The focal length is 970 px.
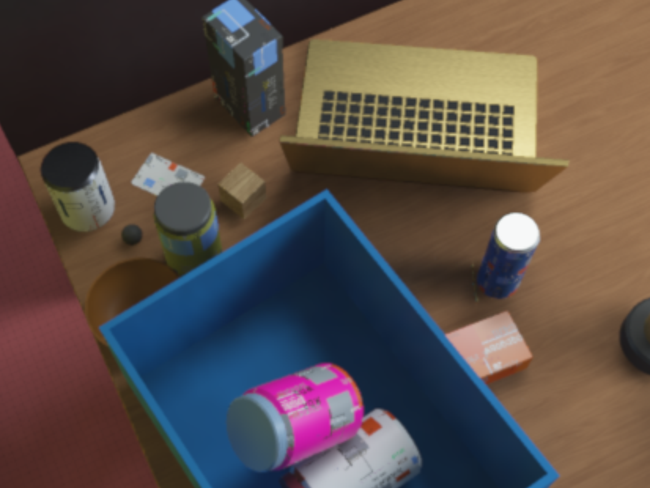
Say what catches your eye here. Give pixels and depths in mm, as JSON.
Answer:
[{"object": "card", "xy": [162, 175], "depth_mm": 1318}, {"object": "cube", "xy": [243, 191], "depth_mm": 1257}, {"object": "jar", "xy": [295, 417], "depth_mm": 971}, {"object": "can", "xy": [507, 255], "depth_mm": 1132}]

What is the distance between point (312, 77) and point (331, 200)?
33.2cm

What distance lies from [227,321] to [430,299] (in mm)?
258

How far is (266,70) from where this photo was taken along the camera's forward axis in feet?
4.098

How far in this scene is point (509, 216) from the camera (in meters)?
1.140

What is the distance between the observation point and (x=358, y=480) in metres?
1.043

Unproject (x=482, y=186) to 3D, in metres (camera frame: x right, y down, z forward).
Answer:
(0.207, -0.075, 1.297)

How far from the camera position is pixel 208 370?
118.5cm

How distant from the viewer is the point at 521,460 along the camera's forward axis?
1.009m

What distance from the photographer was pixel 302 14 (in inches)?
64.63

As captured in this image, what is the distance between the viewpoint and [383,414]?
108.3 centimetres

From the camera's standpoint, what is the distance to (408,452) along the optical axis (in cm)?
106.1

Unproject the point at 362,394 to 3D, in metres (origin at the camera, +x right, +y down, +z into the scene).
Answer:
(0.046, 0.182, 1.174)
